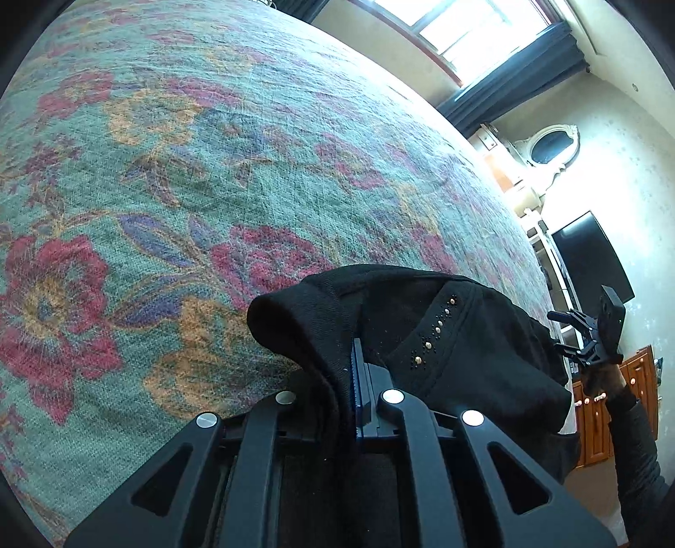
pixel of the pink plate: No pink plate in view.
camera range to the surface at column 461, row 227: 33.3 cm.
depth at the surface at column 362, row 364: 9.4 cm.
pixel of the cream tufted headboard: Can't see any cream tufted headboard.
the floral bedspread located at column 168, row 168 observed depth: 10.3 cm.
